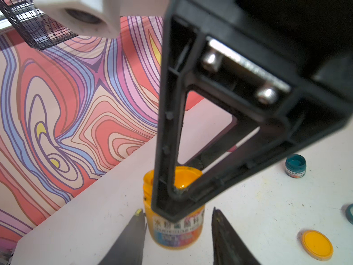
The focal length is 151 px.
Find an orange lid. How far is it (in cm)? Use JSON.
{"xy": [317, 244], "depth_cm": 21.7}
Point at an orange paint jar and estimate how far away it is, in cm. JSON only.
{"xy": [176, 230], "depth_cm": 7.8}
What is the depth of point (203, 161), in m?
0.10
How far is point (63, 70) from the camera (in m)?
0.43
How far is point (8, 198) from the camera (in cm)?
43.7
